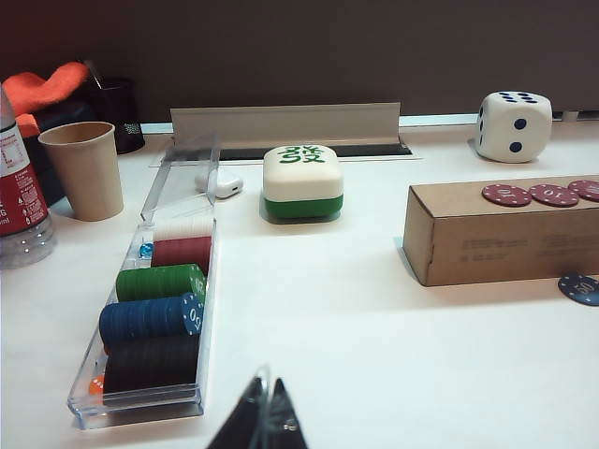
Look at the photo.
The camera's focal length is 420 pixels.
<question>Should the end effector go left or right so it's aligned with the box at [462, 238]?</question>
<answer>right</answer>
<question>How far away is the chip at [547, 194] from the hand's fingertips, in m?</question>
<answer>0.347 metres</answer>
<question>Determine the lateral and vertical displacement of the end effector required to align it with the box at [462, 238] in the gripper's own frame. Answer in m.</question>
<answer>right 0.133 metres, then down 0.098 metres</answer>
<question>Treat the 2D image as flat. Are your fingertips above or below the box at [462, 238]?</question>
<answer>below</answer>
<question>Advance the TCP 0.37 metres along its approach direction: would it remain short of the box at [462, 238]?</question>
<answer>nope</answer>
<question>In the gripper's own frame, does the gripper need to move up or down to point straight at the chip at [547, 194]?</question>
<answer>down</answer>
